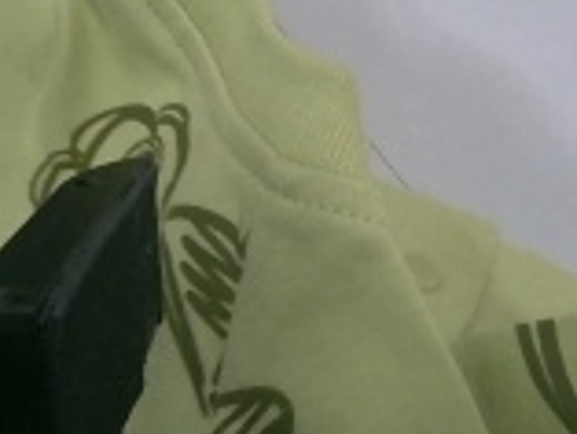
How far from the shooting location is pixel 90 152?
14.9 cm

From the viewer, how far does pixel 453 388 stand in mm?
93

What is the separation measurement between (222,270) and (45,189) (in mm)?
44

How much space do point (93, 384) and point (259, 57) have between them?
0.076 metres

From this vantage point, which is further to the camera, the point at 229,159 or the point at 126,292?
the point at 229,159

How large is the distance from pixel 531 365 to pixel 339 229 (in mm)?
36

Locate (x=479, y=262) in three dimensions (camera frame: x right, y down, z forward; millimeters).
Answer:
(41, 10, 168)

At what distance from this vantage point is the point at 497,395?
12.5 centimetres

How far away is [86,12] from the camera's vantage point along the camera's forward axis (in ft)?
0.510

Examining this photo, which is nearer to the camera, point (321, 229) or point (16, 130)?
point (321, 229)

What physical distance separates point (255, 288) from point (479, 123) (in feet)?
0.340

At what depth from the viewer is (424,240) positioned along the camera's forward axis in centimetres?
17.2

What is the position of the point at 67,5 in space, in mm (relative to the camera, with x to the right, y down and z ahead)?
(-43, -41, 156)

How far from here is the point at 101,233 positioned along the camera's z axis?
3.16 inches

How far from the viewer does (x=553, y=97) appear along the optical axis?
0.204m

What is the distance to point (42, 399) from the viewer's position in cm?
6.9

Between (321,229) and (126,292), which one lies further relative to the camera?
(321,229)

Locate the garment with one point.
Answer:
(328,347)
